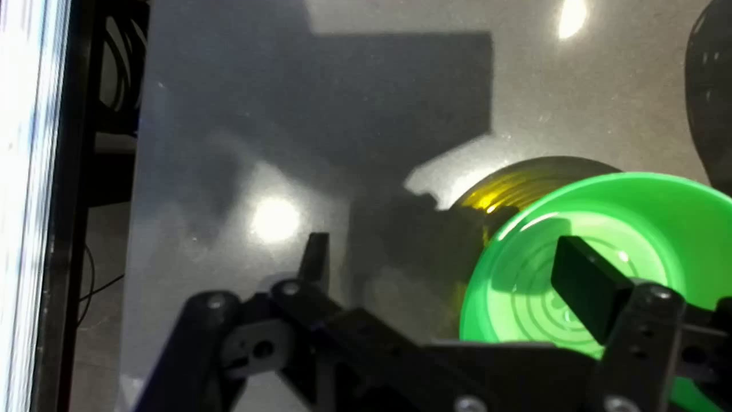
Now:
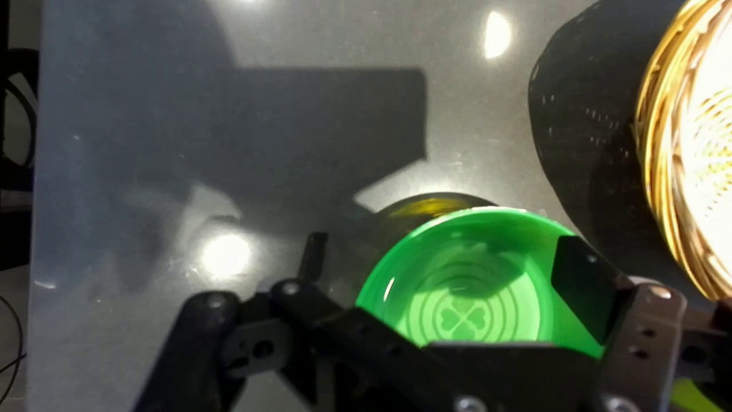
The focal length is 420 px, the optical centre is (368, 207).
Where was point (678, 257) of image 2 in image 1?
out of view
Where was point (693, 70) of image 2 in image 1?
out of view
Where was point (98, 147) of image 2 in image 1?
[181, 95]
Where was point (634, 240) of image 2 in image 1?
out of view
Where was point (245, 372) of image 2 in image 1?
on the gripper
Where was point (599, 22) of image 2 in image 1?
out of view
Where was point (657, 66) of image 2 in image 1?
out of view
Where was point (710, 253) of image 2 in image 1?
out of view
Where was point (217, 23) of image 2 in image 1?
out of view
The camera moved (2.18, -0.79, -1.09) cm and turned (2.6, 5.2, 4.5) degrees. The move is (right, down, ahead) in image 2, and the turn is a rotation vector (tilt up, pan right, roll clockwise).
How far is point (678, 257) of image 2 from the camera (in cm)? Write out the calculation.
Match in image 1: out of view, so can't triangulate
Estimated depth ≈ 16.3 cm
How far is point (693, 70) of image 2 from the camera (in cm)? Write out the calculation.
Match in image 1: out of view, so can't triangulate
Estimated depth ≈ 14.7 cm
